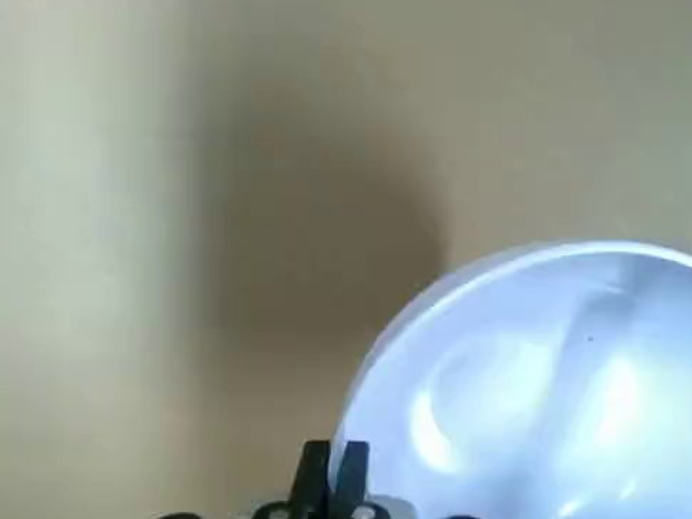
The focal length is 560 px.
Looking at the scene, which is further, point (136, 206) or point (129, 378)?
point (129, 378)

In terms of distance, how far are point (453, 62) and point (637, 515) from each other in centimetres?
17.7

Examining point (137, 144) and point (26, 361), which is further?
point (26, 361)

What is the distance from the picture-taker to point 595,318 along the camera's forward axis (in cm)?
16.2

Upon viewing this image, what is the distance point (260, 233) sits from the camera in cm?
24.1

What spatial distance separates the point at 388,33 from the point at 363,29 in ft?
0.03

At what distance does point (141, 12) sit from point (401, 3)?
0.323 ft

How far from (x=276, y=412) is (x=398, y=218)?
0.11 metres

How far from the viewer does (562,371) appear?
0.565ft

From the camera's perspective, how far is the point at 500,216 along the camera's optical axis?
242 millimetres

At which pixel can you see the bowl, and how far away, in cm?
(594, 398), 17.4 cm

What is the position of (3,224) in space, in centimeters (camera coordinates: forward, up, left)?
(23.7, 1.4, 14.3)

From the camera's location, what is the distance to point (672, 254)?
0.13 meters

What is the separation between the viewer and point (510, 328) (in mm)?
165

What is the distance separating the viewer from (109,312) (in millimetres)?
250

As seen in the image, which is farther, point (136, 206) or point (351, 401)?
point (136, 206)

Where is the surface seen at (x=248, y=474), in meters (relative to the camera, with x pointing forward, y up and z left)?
(0.276, -0.109, 0.049)

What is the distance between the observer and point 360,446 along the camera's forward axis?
0.461 ft
